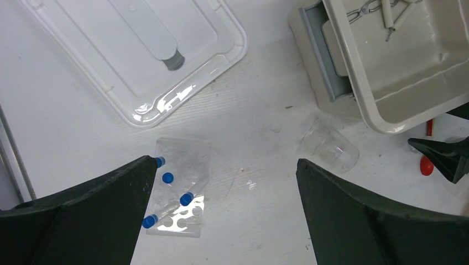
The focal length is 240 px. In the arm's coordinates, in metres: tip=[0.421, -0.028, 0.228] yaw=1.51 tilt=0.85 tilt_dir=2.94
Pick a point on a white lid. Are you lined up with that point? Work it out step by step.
White lid: at (150, 48)
Spot straight below the gripper: (209, 139)
Gap right in the picture ~ -0.084 m
Gap up in the picture ~ 0.131 m
Picture right, in the arm's axes = (cos(yaw), sin(yaw)) = (cos(1.51), sin(1.51)) = (0.061, 0.998)
Picture up, in the arm's axes = (-sin(yaw), cos(yaw)) = (-0.998, 0.061)
Move = gap right * picture right + gap up * picture up = -0.084 * (0.061, 0.998) + 0.131 * (-0.998, 0.061) = (-0.136, -0.076) m
New position = tip + move = (0.421, -0.028) + (-0.136, -0.076) = (0.285, -0.104) m
Length of the move = sqrt((-0.136)**2 + (-0.076)**2) = 0.156 m
Lined up (within 0.02 m)? 0.156 >= 0.02, so no
